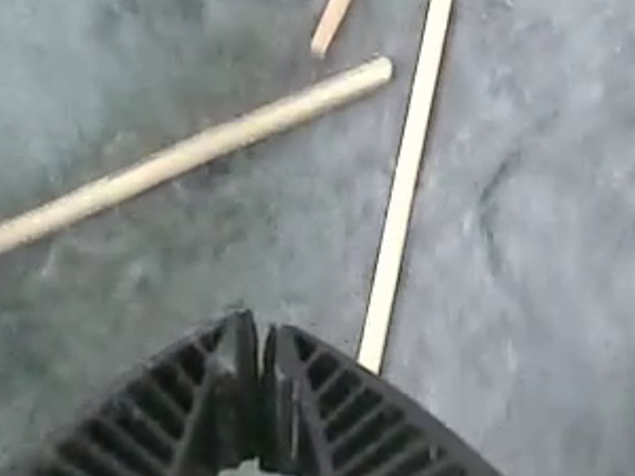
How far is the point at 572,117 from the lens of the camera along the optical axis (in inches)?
10.14

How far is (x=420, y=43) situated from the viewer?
0.259 metres

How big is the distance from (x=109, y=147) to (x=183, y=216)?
1.08 inches

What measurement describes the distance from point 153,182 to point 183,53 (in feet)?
0.121

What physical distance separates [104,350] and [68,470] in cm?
14.7

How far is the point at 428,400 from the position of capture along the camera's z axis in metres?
0.245

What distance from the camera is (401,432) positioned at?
109mm

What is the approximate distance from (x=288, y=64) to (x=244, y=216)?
0.043 metres

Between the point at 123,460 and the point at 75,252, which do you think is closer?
the point at 123,460

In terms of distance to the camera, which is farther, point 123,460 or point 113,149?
point 113,149

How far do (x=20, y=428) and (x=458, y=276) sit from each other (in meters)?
0.117

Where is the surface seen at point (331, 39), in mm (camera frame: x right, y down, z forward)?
(4, -54, 258)

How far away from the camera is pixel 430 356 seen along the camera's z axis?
0.246 metres

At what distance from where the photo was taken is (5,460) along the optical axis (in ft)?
0.787

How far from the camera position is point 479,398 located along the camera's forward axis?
245mm

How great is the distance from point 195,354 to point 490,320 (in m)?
0.140

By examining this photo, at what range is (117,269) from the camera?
0.810 ft

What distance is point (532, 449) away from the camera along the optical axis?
0.801ft

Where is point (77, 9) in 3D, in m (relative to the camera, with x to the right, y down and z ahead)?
(-0.065, -0.062, 0.258)

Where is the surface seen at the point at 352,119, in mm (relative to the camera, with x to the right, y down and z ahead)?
(9, -32, 255)
